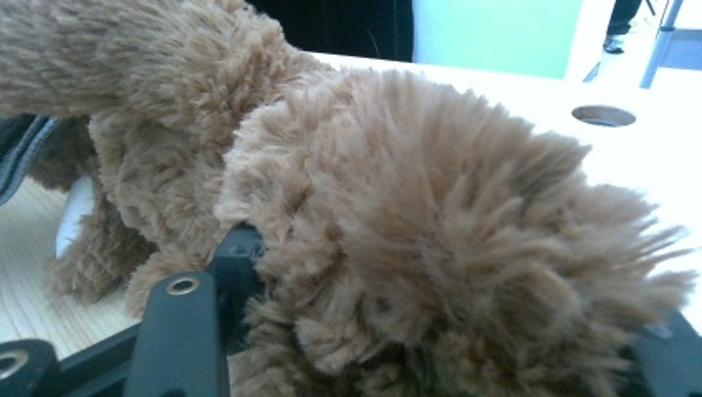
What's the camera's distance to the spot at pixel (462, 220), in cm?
The camera is 6.2 centimetres from the spot at pixel (462, 220).
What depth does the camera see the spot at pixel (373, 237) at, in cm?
That's 6.6 centimetres.
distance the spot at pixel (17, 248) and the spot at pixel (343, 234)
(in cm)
29.8 centimetres or so.
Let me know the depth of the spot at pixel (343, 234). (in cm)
The camera is 7.0 centimetres from the spot at pixel (343, 234).
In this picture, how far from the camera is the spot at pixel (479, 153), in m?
About 0.067 metres.
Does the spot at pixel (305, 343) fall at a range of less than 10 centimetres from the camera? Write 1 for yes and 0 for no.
1
